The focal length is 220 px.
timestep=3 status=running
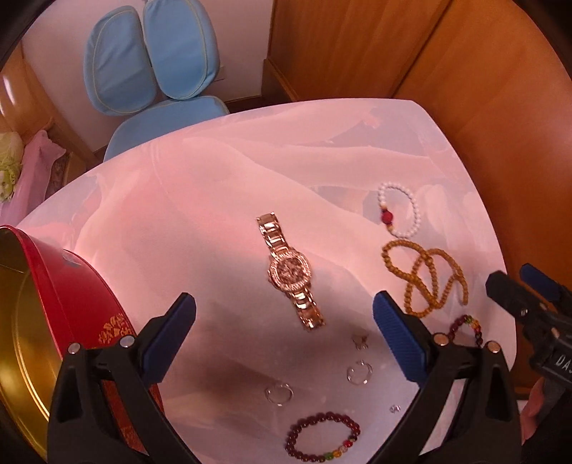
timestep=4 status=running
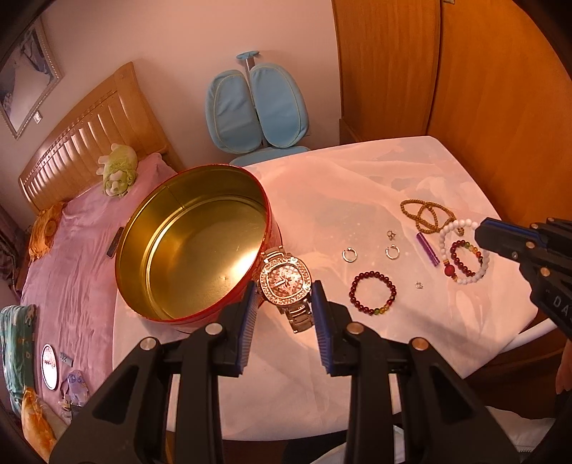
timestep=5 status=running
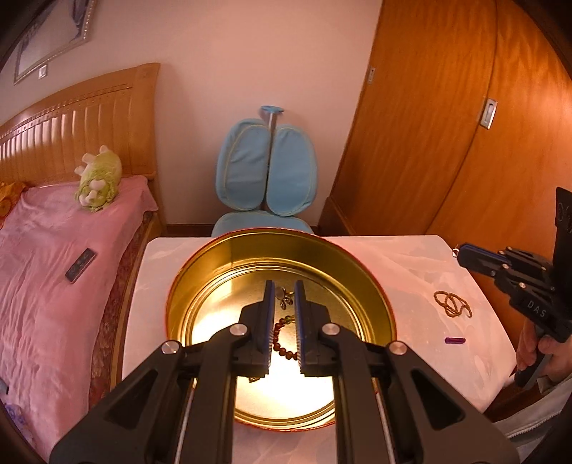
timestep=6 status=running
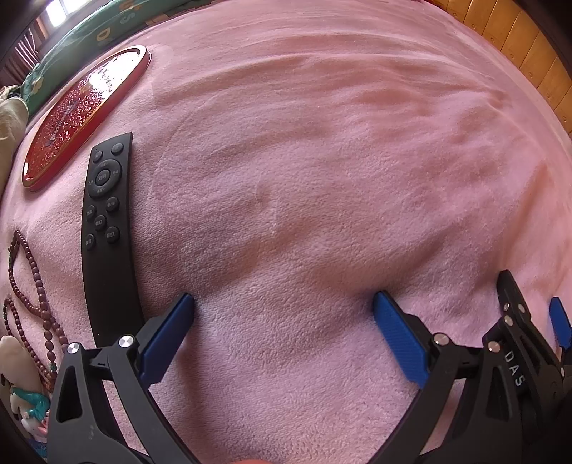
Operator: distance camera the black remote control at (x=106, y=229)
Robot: About 11.3 centimeters.
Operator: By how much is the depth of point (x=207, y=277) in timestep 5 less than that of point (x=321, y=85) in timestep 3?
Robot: 25.5 centimeters.
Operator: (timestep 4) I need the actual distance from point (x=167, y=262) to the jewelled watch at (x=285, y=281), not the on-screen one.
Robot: About 31.5 centimeters.
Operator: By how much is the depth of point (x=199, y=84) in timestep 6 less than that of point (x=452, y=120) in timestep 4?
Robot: 23.2 centimeters.
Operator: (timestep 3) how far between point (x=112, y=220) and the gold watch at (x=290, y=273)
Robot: About 17.4 centimeters.
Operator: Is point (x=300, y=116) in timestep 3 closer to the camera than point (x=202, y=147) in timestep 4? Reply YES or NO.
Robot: YES.
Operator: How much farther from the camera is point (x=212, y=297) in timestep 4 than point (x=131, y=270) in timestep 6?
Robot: 19.0 centimeters.
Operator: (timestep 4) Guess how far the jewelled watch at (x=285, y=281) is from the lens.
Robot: About 12.6 centimeters.
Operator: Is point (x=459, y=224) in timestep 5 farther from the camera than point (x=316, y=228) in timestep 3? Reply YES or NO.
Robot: YES.
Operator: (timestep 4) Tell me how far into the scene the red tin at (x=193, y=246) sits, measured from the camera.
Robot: About 36.3 centimeters.
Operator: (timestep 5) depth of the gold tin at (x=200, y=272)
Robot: About 28.5 centimeters.
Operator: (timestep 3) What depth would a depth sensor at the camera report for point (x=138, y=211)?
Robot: About 16.8 centimeters.
